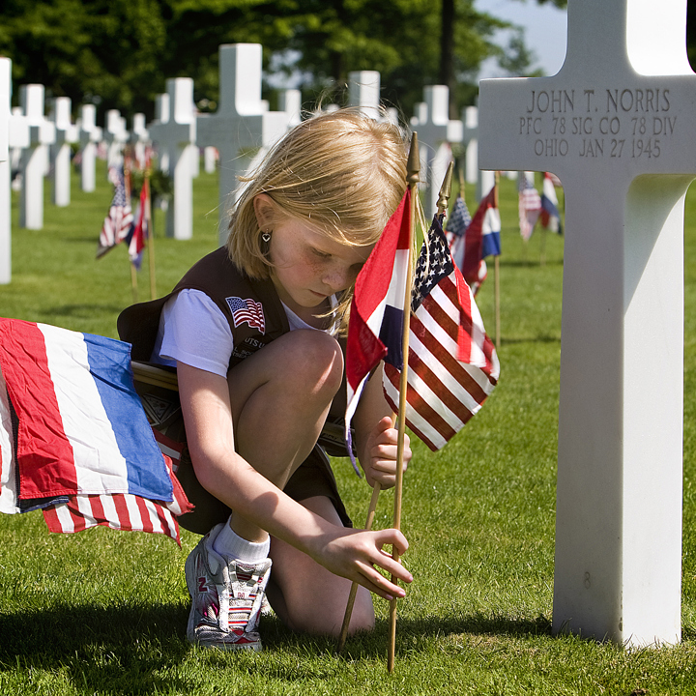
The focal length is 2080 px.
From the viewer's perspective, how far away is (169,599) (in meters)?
5.90

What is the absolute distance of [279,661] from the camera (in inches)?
194

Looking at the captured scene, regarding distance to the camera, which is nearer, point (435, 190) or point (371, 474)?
point (371, 474)

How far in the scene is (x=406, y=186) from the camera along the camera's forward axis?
5027 mm

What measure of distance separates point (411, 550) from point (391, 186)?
2167mm

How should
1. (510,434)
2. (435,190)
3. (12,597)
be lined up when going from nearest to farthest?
(12,597)
(510,434)
(435,190)

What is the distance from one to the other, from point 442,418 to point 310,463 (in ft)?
3.22

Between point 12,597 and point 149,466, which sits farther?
point 12,597

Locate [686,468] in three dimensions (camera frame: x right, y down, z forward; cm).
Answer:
(144, 51, 884)

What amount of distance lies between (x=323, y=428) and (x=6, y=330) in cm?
136

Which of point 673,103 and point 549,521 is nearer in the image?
point 673,103

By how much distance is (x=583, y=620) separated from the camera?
5113 millimetres

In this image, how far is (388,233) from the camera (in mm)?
4434

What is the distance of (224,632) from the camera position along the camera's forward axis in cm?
512

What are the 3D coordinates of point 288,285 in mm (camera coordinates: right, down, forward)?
(-143, -150, 5008)

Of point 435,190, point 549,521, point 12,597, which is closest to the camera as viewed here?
point 12,597

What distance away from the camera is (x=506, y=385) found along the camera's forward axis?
496 inches

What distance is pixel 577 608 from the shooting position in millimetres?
5125

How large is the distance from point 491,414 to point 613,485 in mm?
6224

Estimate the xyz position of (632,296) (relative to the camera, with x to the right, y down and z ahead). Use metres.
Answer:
(0.66, -0.12, 4.82)

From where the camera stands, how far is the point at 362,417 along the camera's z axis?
218 inches

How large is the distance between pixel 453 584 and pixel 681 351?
1404mm

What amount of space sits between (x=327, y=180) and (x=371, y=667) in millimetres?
1127
